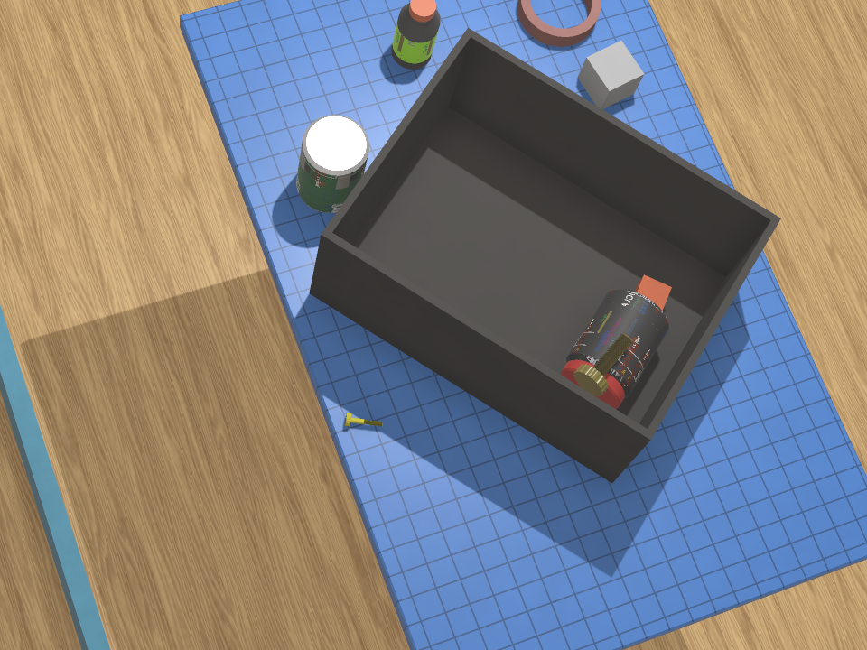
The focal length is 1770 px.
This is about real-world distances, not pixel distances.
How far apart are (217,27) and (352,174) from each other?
11.52 inches

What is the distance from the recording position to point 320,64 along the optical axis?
6.870 feet

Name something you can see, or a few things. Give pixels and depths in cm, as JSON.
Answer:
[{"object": "can", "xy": [330, 162], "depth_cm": 193.1}, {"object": "bolt", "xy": [603, 365], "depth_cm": 190.5}]

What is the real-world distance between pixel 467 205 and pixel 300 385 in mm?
736

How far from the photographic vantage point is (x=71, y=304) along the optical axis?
2.704 meters

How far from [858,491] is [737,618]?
0.723 metres

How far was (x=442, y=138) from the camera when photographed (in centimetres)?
207.9

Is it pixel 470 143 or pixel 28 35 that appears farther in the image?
pixel 28 35

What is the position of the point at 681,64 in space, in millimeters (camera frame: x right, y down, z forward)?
(420, -442, 2999)

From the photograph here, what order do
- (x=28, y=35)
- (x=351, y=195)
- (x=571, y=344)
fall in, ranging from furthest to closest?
(x=28, y=35) > (x=571, y=344) > (x=351, y=195)

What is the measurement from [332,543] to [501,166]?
788mm

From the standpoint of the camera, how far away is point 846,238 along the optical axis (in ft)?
9.603

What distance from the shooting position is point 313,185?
196.9 centimetres

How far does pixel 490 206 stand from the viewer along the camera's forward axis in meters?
2.057

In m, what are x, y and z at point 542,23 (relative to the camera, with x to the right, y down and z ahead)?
(0.131, -0.362, 2.127)

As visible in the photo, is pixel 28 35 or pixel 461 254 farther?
pixel 28 35

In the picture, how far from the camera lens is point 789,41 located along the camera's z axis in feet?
9.990

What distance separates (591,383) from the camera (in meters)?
1.893
